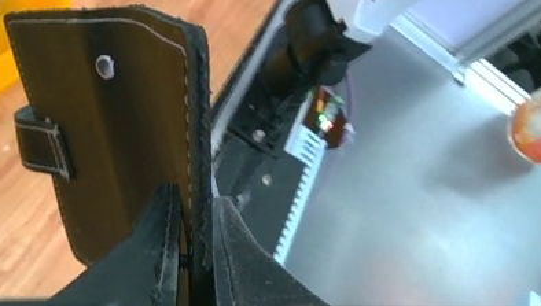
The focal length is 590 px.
Relative to the camera, the spot at <433, 102> is deeper than the spot at <282, 153> by 20.9 centimetres.
The spot at <324, 96> has a depth from the camera of 76.4 centimetres.
The spot at <187, 181> has a depth from the camera of 12.3 centimetres.
From the spot at <246, 142> to the spot at <127, 243> it is 56.3 centimetres.
Along the optical axis, the spot at <246, 142> is offset behind the spot at <99, 179> by 49.9 centimetres.
The spot at <127, 243> has a depth from the camera of 9.9 centimetres.
